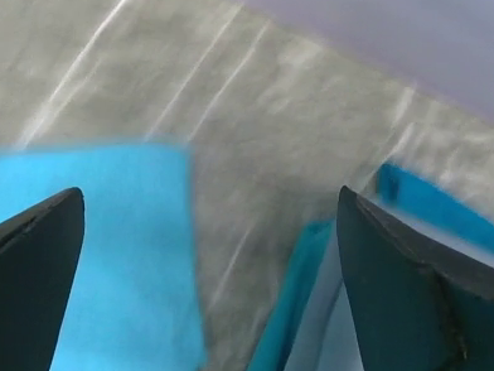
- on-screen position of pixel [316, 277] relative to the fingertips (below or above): below
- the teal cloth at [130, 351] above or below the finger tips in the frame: below
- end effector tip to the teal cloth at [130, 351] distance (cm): 11
